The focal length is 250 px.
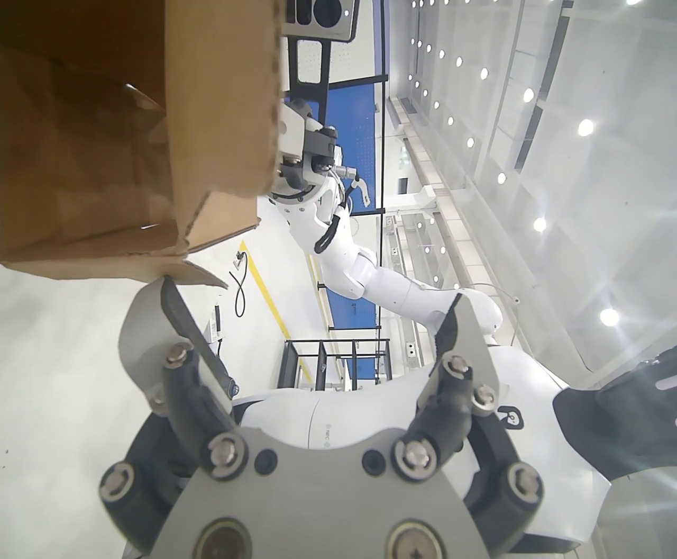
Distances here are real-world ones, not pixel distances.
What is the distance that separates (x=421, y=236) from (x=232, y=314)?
220.76 inches

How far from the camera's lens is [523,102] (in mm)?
3770

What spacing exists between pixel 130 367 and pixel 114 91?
0.429 feet

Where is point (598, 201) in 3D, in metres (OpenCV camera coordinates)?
(3.510, -1.057, 2.967)

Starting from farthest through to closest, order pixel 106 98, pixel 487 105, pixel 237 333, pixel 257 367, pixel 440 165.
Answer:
pixel 440 165
pixel 487 105
pixel 257 367
pixel 237 333
pixel 106 98

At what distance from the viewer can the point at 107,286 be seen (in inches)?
10.46

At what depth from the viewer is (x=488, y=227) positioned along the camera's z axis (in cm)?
487.0

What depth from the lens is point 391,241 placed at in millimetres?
6333

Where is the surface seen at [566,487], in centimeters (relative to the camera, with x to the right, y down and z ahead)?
(31.1, 26.1, 28.8)

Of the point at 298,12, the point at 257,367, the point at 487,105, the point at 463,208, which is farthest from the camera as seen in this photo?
the point at 463,208

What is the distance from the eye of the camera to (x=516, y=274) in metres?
4.34

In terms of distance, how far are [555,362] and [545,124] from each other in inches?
142.31

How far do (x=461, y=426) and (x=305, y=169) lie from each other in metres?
0.15

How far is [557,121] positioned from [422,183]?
2.96 m

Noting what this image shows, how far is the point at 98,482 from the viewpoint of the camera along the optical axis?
0.767 feet

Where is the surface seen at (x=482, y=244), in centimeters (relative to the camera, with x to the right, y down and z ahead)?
(323.6, -81.4, 508.7)

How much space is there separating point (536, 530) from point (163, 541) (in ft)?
1.49

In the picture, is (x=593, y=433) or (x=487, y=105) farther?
(x=487, y=105)

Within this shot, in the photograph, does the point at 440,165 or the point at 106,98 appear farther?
the point at 440,165

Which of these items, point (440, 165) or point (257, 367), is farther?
point (440, 165)

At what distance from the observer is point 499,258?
468.5cm

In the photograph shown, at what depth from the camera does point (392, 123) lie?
21.324 feet

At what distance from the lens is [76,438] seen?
0.722ft
